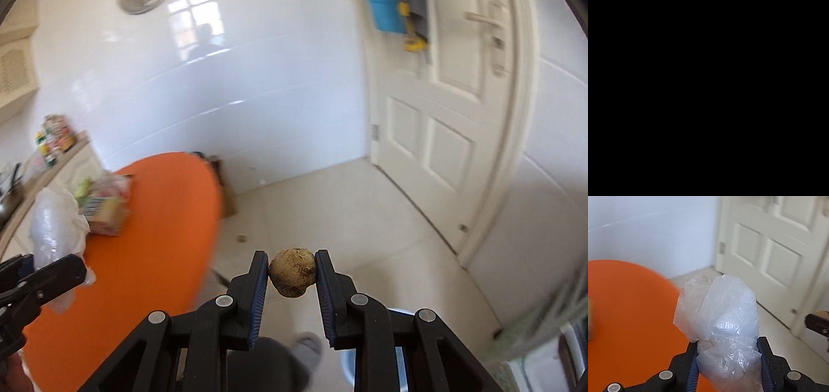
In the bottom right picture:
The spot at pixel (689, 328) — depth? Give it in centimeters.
about 10.8 cm

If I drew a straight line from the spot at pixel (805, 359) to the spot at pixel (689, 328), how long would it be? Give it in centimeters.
about 106.6 cm

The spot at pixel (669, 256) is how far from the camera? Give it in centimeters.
about 123.2 cm

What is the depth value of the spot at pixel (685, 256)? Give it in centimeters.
about 128.8 cm

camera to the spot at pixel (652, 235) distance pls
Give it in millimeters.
about 1081 mm

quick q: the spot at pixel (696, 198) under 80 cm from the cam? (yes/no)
no

